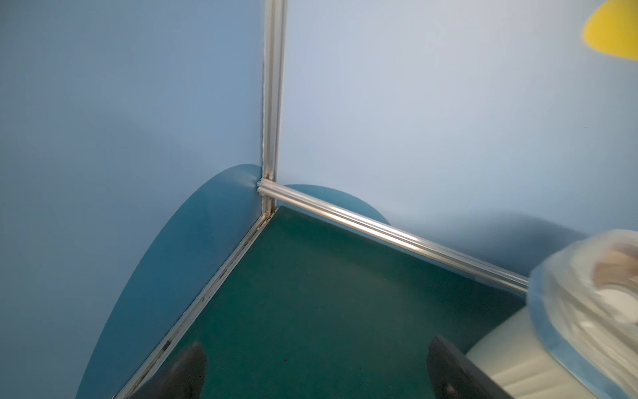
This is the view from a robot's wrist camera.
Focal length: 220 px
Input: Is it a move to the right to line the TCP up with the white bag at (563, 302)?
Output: Yes
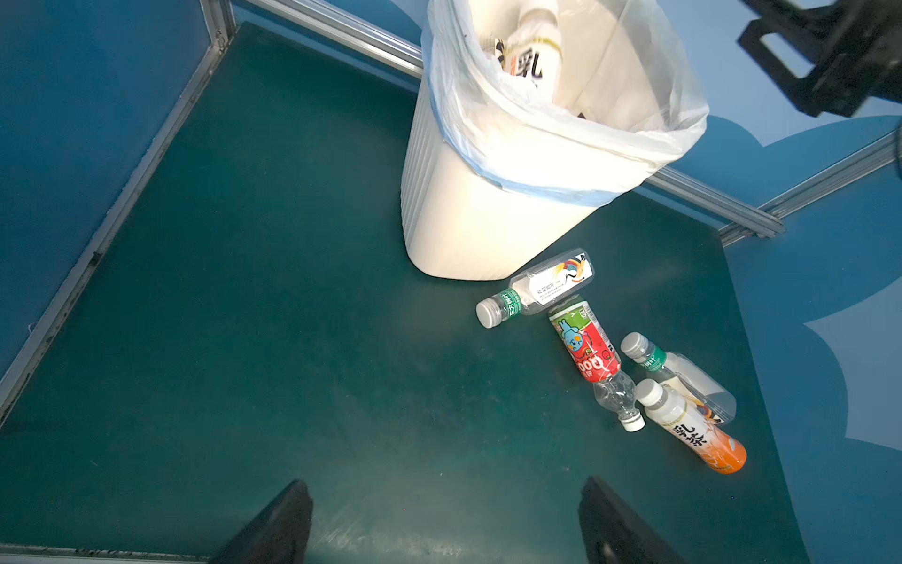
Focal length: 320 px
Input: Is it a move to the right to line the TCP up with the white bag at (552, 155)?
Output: Yes
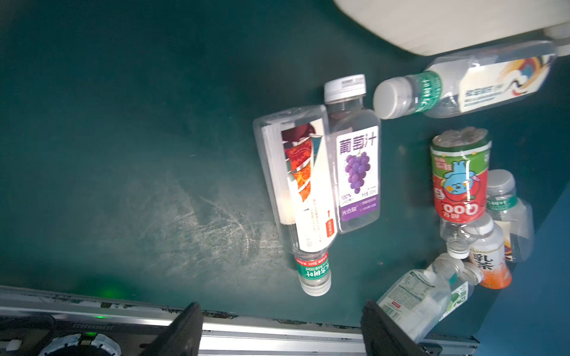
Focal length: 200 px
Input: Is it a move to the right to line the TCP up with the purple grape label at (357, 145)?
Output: Yes
